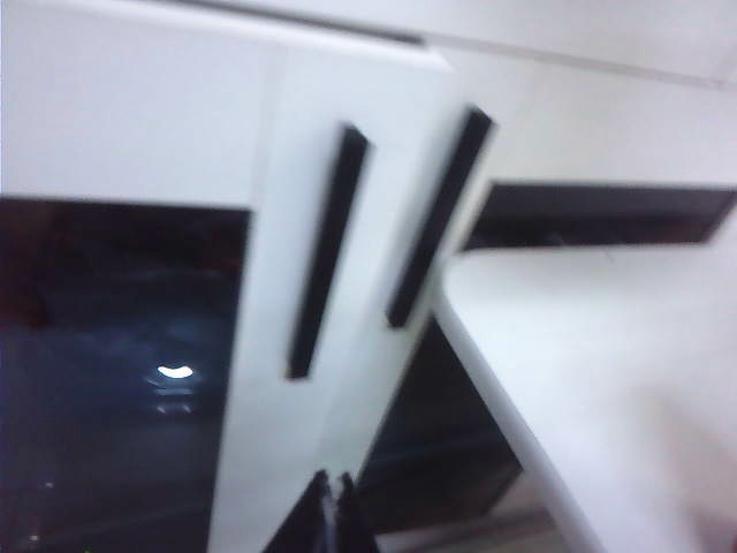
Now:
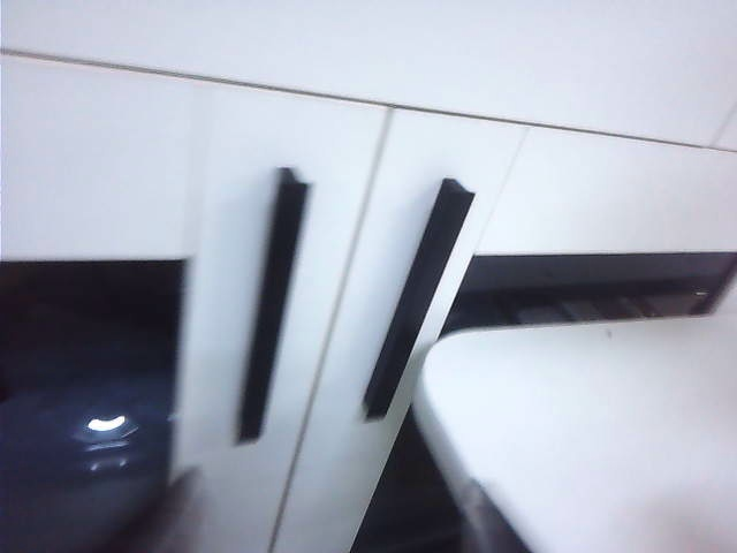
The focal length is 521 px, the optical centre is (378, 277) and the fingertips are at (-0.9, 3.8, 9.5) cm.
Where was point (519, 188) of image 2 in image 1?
[535, 118]
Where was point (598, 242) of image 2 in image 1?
[602, 171]
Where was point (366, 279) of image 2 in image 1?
[396, 203]
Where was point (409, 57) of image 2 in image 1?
out of view
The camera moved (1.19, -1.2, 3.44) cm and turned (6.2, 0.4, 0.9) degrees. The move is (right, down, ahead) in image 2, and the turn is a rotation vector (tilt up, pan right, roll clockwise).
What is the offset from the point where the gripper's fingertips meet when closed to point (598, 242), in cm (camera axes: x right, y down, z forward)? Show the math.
Match in image 1: (602, 171)
Lens distortion: small, but the parallax is too slight for a reliable depth
Depth ≈ 30.6 cm
Right of the camera = (x - centre x) * depth / focal length = (598 - 378) * 30.6 / 521 = 12.9 cm
Down from the camera = (y - centre y) * depth / focal length = (242 - 277) * 30.6 / 521 = -2.1 cm
From the fingertips = (right, down, depth) - fingertips = (12.9, -2.1, 30.6) - (-0.9, 3.8, 9.5) = (13.8, -5.9, 21.1) cm
Between the fingers? no
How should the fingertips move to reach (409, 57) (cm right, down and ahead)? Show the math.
Match in image 1: out of view, so can't triangulate
Depth ≈ 19.3 cm
Right of the camera = (x - centre x) * depth / focal length = (409 - 378) * 19.3 / 521 = 1.1 cm
Down from the camera = (y - centre y) * depth / focal length = (57 - 277) * 19.3 / 521 = -8.1 cm
From the fingertips = (right, down, depth) - fingertips = (1.1, -8.1, 19.3) - (-0.9, 3.8, 9.5) = (2.0, -11.9, 9.8) cm
Between the fingers? no
